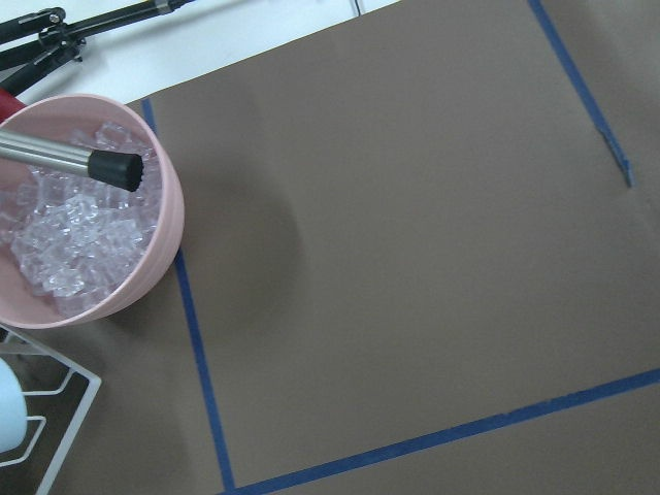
[request] Is pixel (x=119, y=86) or pixel (x=288, y=226) the nearer one?
(1) pixel (x=288, y=226)
(2) pixel (x=119, y=86)
[reply] (1) pixel (x=288, y=226)
[request] depth of pixel (x=373, y=319)
(1) 41.0 cm
(2) 86.4 cm
(3) 182.0 cm
[reply] (1) 41.0 cm
[request] Give me the range from the camera to pixel (x=126, y=468).
(1) 29.6 cm
(2) 41.9 cm
[reply] (2) 41.9 cm
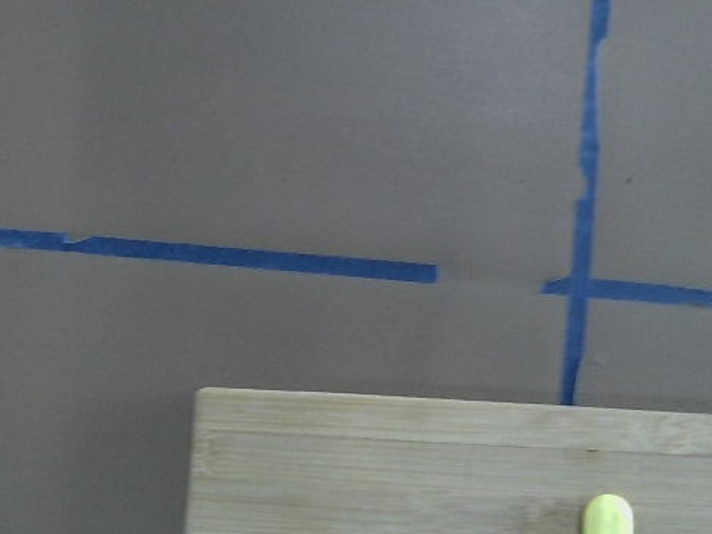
[request] Is pixel (x=487, y=513) or pixel (x=406, y=89) the nearer one?
(1) pixel (x=487, y=513)
(2) pixel (x=406, y=89)
[reply] (1) pixel (x=487, y=513)
[request] depth of pixel (x=431, y=478)
(1) 17.0 cm
(2) 55.8 cm
(3) 30.8 cm
[reply] (3) 30.8 cm
[request] Give me the range from the camera to pixel (x=51, y=334).
(1) 74.0 cm
(2) 18.1 cm
(3) 36.6 cm
[reply] (3) 36.6 cm
